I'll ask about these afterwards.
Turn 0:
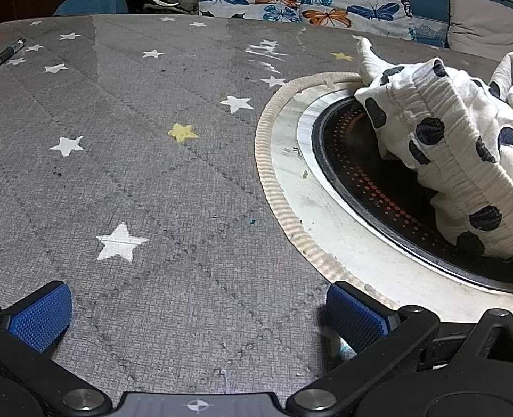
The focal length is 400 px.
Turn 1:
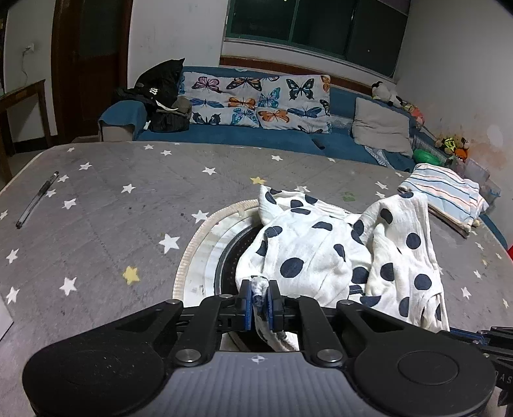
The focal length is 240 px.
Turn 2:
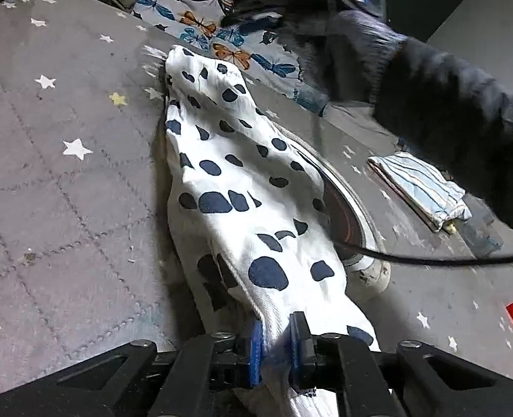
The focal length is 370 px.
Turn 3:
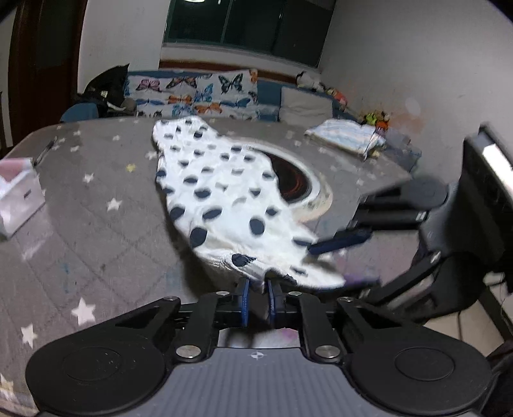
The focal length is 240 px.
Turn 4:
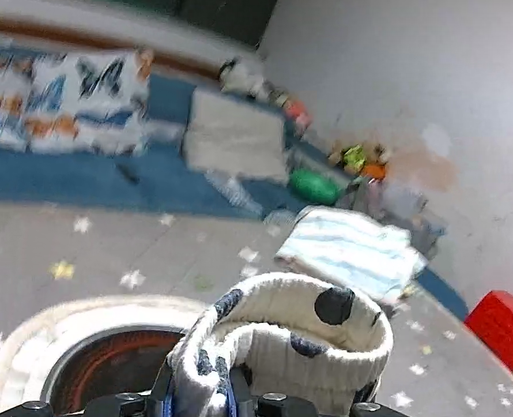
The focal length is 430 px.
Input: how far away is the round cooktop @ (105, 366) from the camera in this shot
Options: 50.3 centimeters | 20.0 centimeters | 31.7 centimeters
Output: 31.7 centimeters
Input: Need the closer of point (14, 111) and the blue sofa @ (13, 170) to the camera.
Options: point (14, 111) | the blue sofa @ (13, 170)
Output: the blue sofa @ (13, 170)
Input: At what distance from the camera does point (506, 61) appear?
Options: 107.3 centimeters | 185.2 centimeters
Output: 185.2 centimeters
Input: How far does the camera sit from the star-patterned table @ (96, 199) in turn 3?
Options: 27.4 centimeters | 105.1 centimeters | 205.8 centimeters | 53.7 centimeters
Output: 27.4 centimeters
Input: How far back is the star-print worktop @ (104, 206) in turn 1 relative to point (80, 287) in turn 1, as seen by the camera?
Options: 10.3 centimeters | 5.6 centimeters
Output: 10.3 centimeters
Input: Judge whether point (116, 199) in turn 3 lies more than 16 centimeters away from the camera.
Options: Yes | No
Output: Yes
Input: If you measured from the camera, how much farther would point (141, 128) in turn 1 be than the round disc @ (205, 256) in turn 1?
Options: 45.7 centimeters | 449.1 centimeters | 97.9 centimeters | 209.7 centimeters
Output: 97.9 centimeters
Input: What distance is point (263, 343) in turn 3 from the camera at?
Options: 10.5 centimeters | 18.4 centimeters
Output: 18.4 centimeters
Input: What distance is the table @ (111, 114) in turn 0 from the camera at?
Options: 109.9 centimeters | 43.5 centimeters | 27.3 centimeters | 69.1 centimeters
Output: 27.3 centimeters
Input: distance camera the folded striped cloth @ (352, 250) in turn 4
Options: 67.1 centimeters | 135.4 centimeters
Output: 67.1 centimeters
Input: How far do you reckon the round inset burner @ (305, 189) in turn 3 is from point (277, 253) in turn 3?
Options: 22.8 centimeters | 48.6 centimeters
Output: 22.8 centimeters
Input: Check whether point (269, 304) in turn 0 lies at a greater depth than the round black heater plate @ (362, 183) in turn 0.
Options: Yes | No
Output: No
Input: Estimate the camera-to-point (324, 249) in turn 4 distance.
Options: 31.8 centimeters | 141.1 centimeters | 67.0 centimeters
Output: 67.0 centimeters
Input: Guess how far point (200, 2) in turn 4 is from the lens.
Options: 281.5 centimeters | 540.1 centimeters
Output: 281.5 centimeters
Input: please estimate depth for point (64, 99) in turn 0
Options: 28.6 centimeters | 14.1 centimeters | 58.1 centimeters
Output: 28.6 centimeters
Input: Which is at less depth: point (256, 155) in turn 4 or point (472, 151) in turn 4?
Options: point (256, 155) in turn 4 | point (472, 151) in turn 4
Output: point (472, 151) in turn 4
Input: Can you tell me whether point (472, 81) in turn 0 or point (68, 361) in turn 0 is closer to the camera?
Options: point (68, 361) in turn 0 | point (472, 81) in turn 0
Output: point (68, 361) in turn 0
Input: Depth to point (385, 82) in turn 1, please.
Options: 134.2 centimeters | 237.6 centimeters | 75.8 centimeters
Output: 237.6 centimeters
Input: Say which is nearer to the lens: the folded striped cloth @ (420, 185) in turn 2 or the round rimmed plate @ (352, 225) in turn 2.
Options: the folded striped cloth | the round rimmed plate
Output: the round rimmed plate
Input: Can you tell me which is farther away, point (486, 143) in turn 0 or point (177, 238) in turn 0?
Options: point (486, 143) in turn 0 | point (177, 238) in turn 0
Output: point (486, 143) in turn 0
